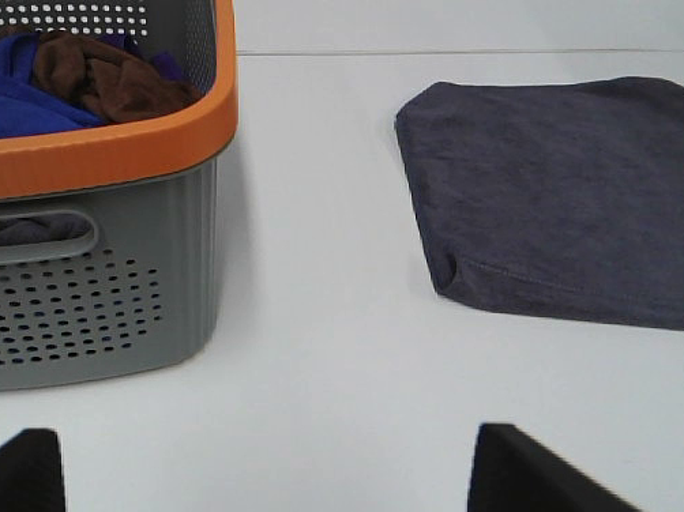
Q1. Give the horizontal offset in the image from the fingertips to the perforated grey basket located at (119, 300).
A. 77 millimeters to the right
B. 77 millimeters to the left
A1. B

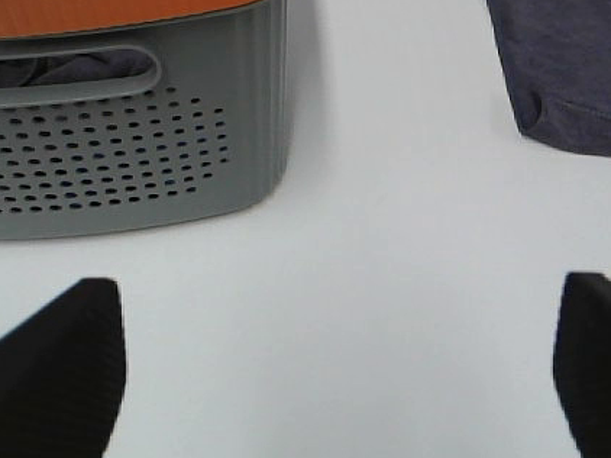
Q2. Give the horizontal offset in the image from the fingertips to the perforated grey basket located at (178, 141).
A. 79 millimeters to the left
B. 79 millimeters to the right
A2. A

